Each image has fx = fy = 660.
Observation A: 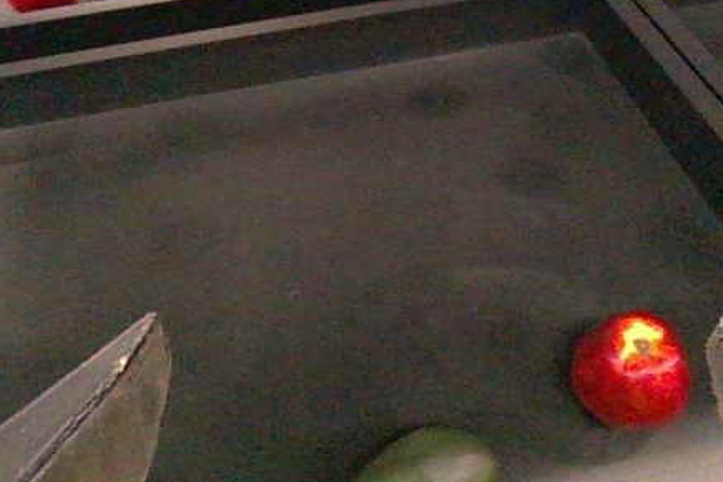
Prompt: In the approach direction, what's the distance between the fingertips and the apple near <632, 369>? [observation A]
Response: 24.0 cm

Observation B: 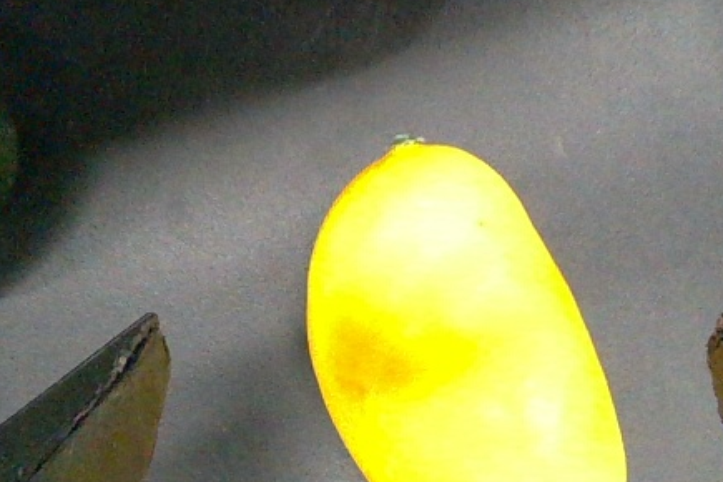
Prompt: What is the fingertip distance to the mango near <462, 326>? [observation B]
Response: 2.7 cm

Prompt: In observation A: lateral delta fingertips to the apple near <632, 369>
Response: 16.4 cm right

